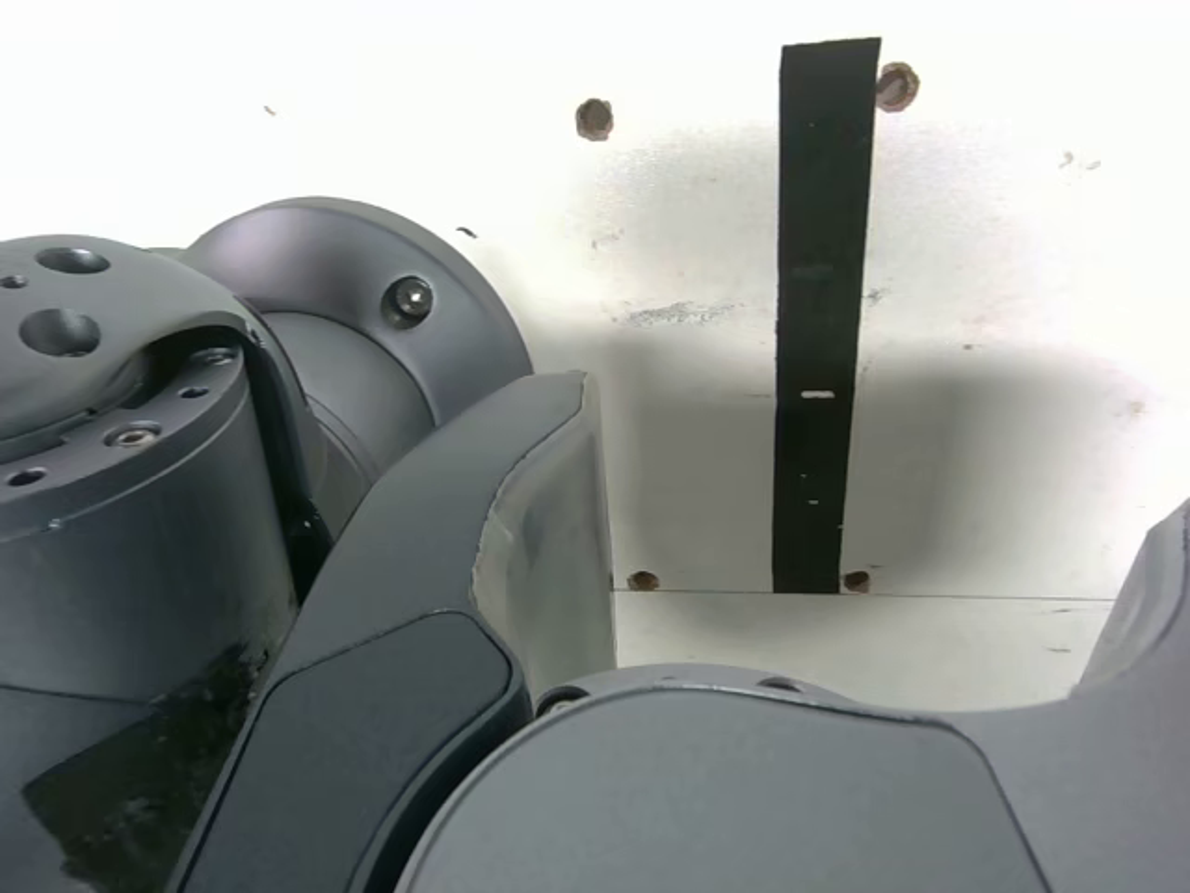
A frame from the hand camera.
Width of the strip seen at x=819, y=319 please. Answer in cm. 2.0
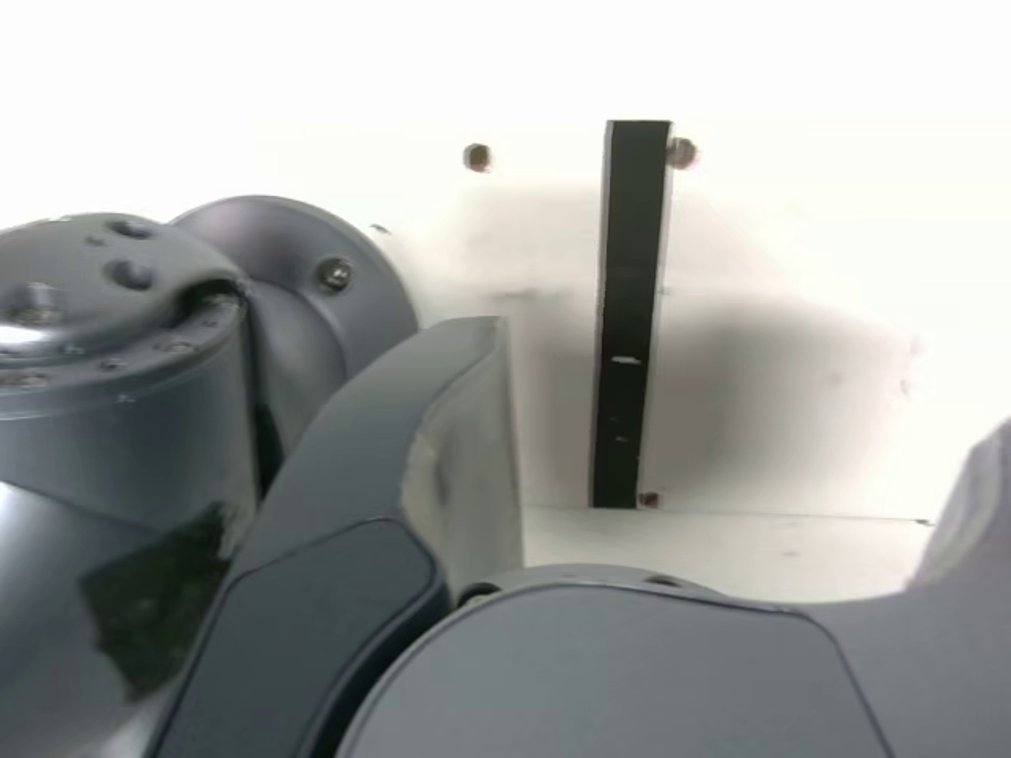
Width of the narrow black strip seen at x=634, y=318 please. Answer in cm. 2.0
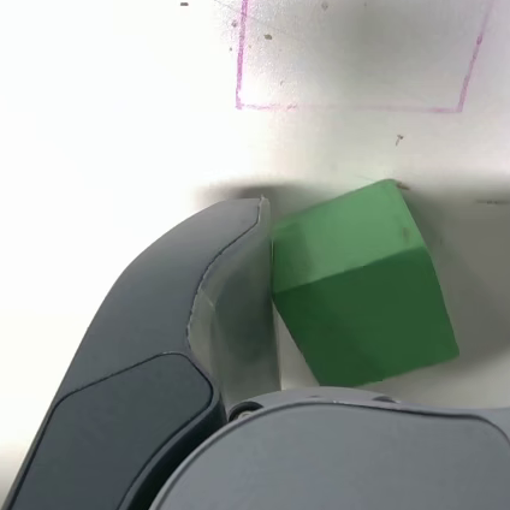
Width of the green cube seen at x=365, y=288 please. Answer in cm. 4.0
